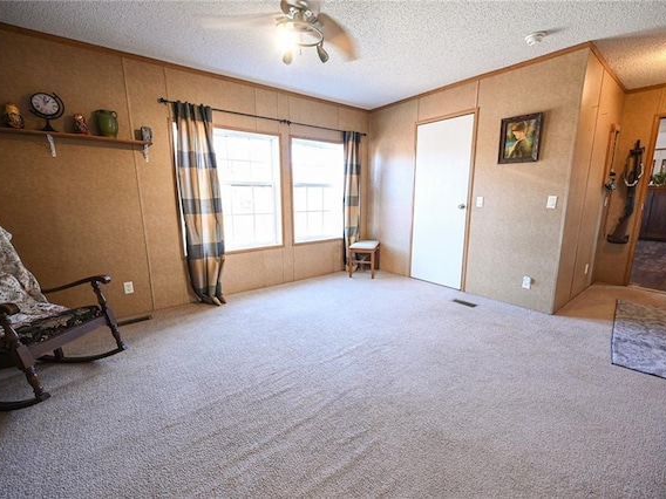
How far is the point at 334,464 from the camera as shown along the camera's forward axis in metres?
1.36

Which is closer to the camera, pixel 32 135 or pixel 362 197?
pixel 32 135

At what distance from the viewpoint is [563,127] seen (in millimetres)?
2625

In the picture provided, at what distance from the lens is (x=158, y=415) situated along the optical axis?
1703 millimetres

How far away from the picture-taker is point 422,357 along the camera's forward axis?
2203mm

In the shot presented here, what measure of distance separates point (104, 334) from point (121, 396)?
1.08m

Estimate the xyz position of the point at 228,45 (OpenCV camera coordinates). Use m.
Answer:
(-0.91, -1.79, 2.59)

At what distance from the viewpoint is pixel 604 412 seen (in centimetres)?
161

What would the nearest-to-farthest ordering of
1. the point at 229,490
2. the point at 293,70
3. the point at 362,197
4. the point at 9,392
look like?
the point at 229,490 < the point at 9,392 < the point at 293,70 < the point at 362,197

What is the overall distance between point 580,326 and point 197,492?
10.6 feet

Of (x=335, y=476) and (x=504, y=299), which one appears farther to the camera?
(x=504, y=299)

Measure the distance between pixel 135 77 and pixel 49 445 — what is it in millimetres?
2969

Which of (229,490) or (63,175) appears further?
(63,175)

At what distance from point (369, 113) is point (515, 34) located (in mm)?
2458

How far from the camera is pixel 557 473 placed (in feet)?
4.16

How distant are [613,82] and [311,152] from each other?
143 inches

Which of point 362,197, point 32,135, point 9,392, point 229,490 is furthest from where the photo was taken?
point 362,197

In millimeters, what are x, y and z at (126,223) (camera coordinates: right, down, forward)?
(-2019, -260, 2944)

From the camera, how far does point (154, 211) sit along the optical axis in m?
3.07

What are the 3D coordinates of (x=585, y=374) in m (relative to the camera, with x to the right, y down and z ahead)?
(1.75, 0.86, 1.95)

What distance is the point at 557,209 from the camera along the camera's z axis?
8.97 feet

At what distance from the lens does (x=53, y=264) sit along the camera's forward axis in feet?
8.80

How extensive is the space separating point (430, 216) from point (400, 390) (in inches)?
103
